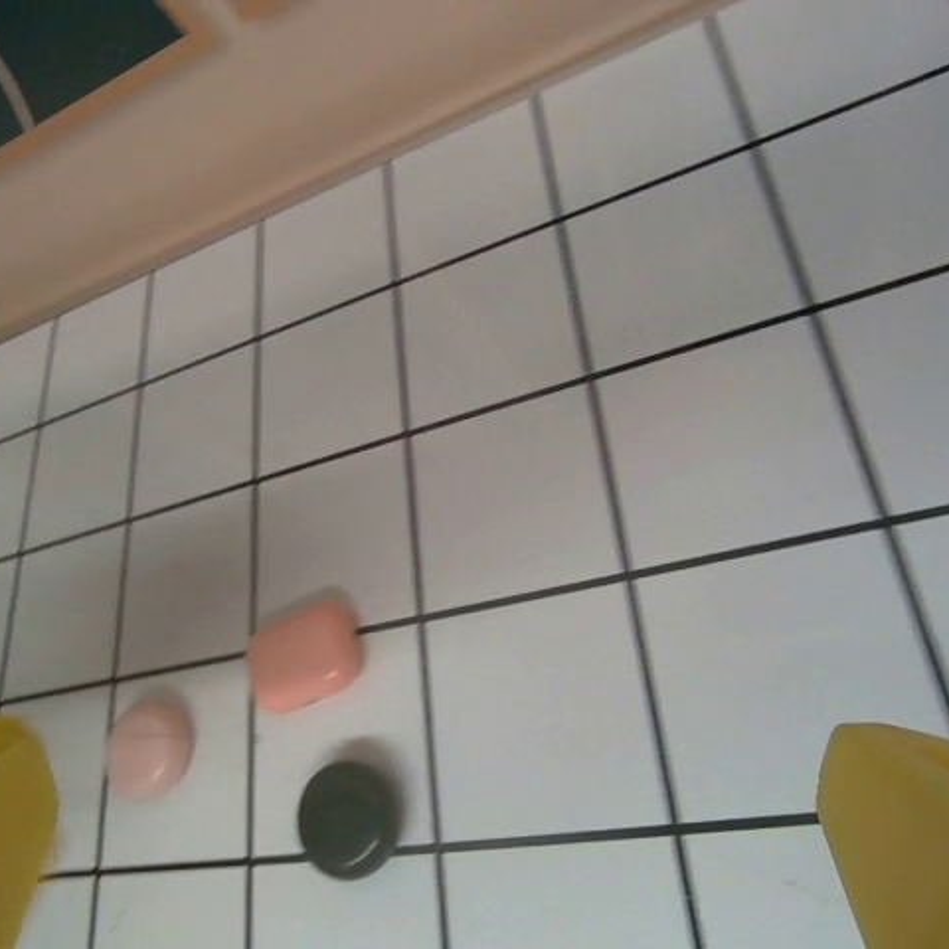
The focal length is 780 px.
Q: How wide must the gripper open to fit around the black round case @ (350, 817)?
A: 4.7 cm.
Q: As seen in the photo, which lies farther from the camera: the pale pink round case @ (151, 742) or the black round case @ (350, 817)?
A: The pale pink round case.
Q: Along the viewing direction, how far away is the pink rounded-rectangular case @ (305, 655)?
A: 37.2 cm.
